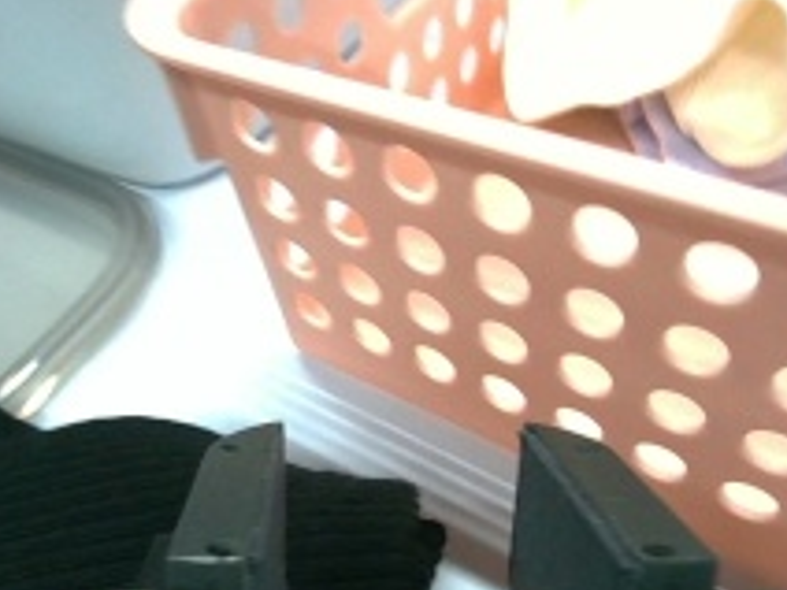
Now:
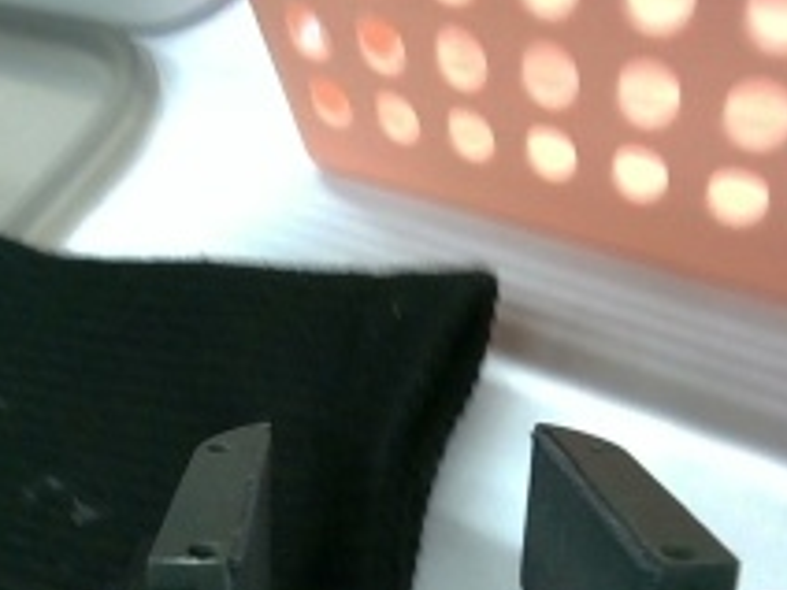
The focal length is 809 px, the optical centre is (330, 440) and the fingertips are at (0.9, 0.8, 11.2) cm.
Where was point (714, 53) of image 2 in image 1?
[655, 294]
